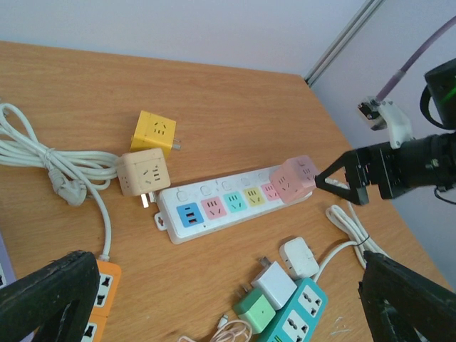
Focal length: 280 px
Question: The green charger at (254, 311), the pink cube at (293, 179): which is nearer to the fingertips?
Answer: the green charger

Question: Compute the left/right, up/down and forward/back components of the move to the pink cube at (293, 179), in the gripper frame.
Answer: right: 10.9 cm, down: 14.9 cm and forward: 34.7 cm

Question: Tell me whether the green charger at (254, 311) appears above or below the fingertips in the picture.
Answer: below

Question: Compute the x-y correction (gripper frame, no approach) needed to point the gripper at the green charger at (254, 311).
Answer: right: 3.5 cm and down: 26.0 cm

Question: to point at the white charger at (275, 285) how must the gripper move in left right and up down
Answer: right: 6.8 cm and down: 25.6 cm

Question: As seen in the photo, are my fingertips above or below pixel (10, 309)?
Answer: above

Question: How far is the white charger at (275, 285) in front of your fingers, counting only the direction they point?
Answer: 21.9 cm

